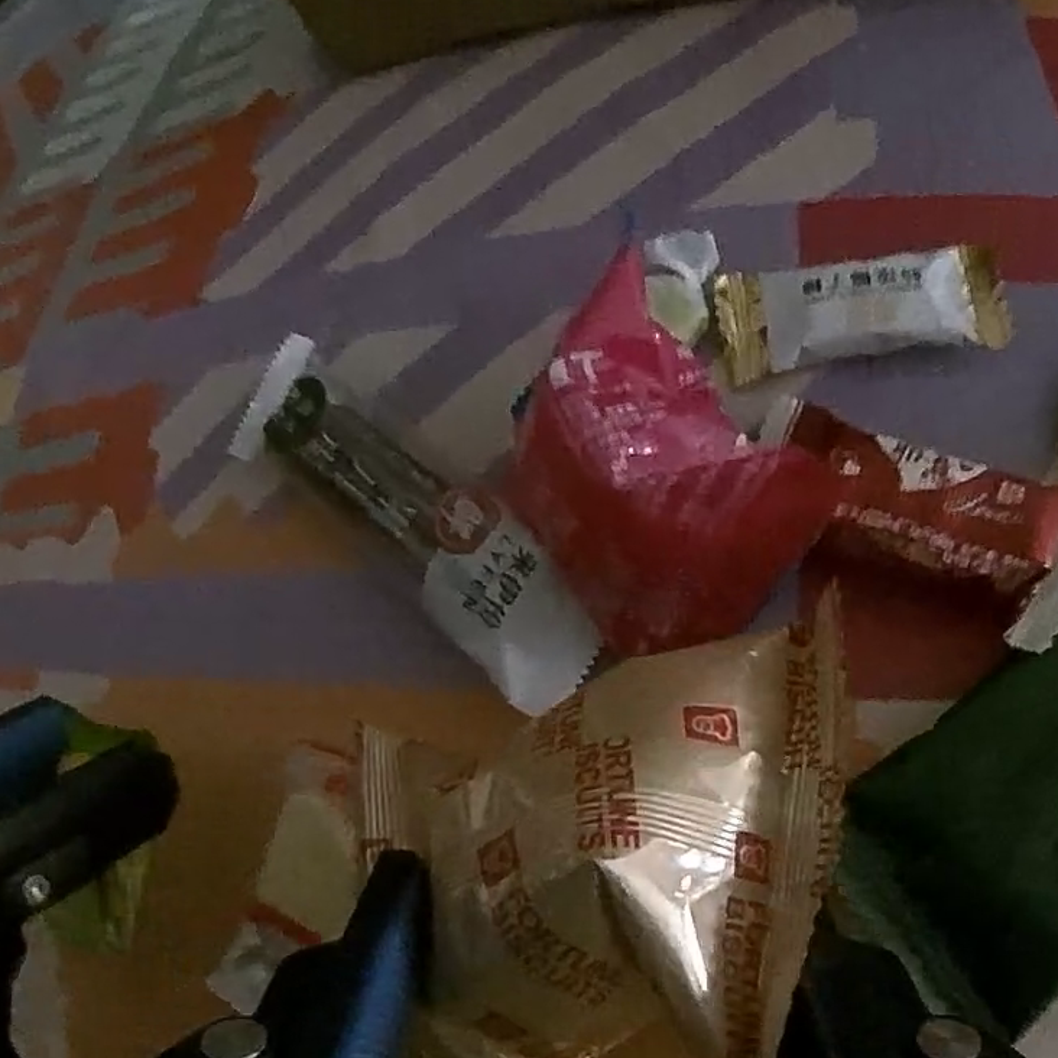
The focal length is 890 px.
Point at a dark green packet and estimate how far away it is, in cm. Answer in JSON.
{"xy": [1005, 847], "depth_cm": 12.3}
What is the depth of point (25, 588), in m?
0.23
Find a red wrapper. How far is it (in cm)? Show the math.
Pixel: (667, 521)
Opposite edges: (549, 362), (761, 605)
Apparent size = sqrt((761 - 549)**2 + (605 - 362)**2) = 322 px
Actual size ~ 5.1 cm
Distance = focal length * actual size / apparent size = 890 * 5.1 / 322 = 14.1 cm
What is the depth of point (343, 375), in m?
0.21
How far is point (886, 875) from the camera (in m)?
0.13
